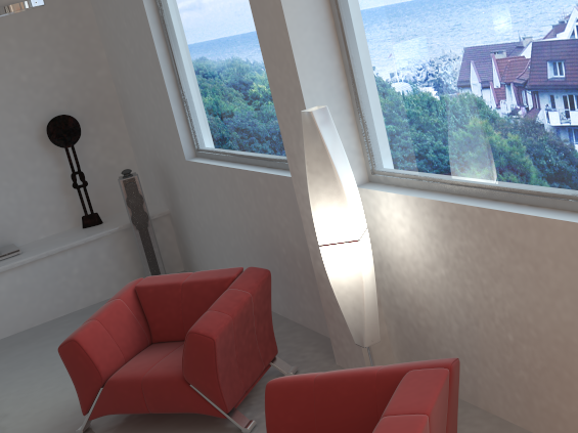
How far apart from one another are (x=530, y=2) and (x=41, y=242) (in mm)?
6038

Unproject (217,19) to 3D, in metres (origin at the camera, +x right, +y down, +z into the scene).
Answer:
(-0.53, -1.45, 6.70)

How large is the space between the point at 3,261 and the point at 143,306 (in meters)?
2.73

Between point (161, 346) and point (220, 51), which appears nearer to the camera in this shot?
point (161, 346)

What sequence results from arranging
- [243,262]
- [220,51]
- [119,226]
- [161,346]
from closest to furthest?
1. [161,346]
2. [220,51]
3. [243,262]
4. [119,226]

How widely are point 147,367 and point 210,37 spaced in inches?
105

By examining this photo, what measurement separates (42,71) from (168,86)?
1685 millimetres

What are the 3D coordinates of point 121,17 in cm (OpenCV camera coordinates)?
(-153, -180, 820)

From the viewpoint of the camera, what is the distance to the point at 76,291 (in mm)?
8493

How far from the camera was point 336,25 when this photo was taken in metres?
5.24

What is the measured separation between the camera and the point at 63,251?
27.5 ft

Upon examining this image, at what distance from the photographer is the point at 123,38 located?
8.34 metres

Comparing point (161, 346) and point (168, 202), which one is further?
point (168, 202)

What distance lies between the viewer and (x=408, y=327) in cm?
542

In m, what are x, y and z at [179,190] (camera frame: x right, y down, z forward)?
(-1.01, -0.24, 8.33)

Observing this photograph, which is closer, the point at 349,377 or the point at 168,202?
the point at 349,377

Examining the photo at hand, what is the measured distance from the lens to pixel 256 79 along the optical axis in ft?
21.2

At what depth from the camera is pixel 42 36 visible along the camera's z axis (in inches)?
341

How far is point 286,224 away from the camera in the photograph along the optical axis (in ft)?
21.2

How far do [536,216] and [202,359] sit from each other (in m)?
2.15

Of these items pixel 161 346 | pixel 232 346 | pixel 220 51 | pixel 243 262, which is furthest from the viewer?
pixel 243 262

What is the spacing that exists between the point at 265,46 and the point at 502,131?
1707 millimetres

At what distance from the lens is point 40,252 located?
8.30m
